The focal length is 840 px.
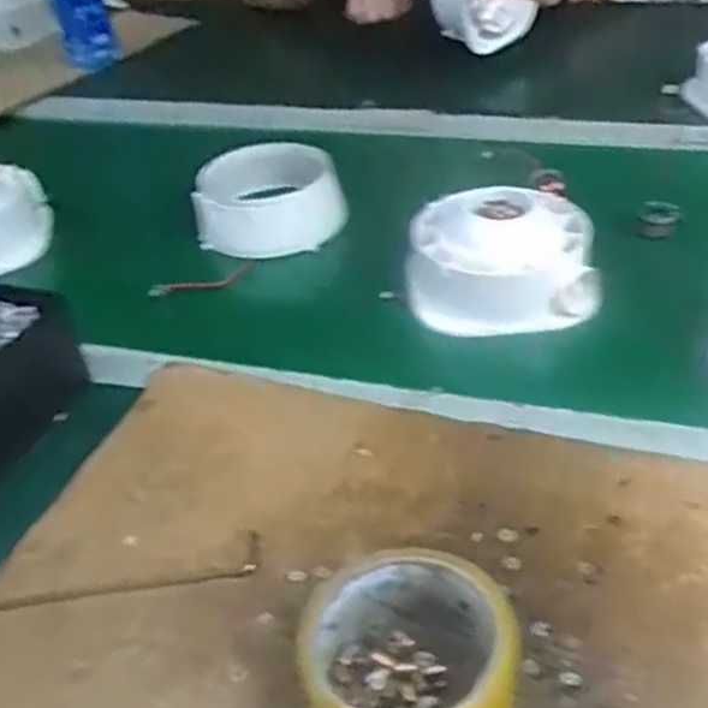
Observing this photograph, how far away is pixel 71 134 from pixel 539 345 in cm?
49.1

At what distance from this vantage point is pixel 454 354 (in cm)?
85.3

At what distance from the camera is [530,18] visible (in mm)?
992

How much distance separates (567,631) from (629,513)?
0.261 feet

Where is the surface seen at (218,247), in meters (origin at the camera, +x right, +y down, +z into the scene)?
(-0.115, -0.091, 0.716)

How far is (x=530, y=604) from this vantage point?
0.41 meters

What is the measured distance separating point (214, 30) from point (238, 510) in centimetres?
95.7

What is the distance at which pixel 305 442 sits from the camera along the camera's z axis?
0.51 meters

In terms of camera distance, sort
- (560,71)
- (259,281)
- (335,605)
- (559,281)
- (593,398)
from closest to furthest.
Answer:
(335,605), (559,281), (259,281), (593,398), (560,71)

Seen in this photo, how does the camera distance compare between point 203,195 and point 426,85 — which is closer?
point 203,195

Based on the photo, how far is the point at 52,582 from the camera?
0.46 meters

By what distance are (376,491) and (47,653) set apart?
18.5 cm

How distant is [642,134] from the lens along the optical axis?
0.85 meters

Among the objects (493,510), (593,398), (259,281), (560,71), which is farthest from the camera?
(560,71)

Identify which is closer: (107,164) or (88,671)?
(88,671)

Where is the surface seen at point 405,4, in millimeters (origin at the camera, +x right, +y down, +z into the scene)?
(63, -423, 1010)

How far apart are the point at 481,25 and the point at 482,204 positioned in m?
0.42

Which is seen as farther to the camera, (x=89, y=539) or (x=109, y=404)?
(x=109, y=404)

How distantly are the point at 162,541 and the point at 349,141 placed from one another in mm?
512

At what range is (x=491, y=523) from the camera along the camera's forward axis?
0.45 metres

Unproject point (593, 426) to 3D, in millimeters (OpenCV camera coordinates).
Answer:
(147, 44, 510)

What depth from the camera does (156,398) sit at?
54.5 cm

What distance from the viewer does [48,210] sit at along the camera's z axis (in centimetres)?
81.4
